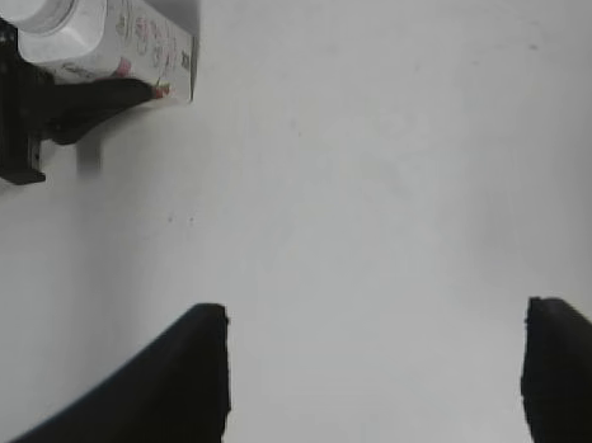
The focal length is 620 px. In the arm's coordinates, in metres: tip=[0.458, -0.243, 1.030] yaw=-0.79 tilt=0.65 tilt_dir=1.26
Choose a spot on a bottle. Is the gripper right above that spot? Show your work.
Bottle: pixel (107, 23)
Going straight down, the gripper lands at: (515, 315)
Gap right in the picture ≈ -0.203 m
Gap up in the picture ≈ 0.162 m
Picture right, in the arm's axes = (cos(yaw), sin(yaw)) = (cos(-0.79), sin(-0.79)) = (0.704, -0.710)
Picture up, in the arm's axes = (-sin(yaw), cos(yaw)) = (0.710, 0.704)
Move = gap right · picture right + gap up · picture up = -0.203 · (0.704, -0.710) + 0.162 · (0.710, 0.704) = (-0.028, 0.258) m
New position = tip + move = (0.458, -0.243) + (-0.028, 0.258) = (0.430, 0.015) m
Length of the move = √((-0.028)² + 0.258²) = 0.260 m
Lined up (within 0.02 m)? 0.260 ≥ 0.02, so no
